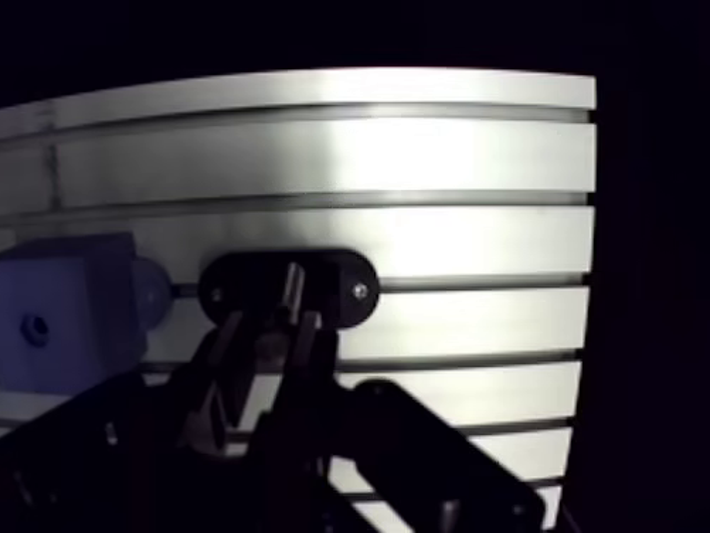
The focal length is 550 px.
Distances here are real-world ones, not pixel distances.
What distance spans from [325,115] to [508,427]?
23.0cm

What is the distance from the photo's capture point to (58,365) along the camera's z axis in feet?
0.816

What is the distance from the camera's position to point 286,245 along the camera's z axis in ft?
1.005

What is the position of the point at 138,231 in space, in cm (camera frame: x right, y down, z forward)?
(-12.9, -2.1, 30.5)

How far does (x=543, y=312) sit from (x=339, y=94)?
176 millimetres

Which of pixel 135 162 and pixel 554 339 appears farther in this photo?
pixel 554 339

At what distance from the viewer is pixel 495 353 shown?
323 mm

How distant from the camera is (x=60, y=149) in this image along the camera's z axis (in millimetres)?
292

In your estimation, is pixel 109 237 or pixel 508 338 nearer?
pixel 109 237

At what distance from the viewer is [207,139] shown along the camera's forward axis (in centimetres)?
29.3

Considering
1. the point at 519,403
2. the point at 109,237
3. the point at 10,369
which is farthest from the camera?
the point at 519,403

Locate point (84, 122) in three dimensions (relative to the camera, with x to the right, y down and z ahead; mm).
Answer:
(-162, -87, 289)

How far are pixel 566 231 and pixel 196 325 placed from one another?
228mm

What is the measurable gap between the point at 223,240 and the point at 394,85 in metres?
0.130

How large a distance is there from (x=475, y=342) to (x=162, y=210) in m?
0.204

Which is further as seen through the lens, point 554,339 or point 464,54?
point 554,339

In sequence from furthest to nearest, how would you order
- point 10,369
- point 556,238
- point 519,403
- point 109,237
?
1. point 519,403
2. point 556,238
3. point 109,237
4. point 10,369

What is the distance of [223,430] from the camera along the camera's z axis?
13.6 cm

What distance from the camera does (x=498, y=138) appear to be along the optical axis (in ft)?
0.964

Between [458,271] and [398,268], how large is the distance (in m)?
0.035

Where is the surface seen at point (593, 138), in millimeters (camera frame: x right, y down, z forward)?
(139, -76, 291)

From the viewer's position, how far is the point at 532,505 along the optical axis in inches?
3.48

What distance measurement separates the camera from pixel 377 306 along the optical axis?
31.6cm
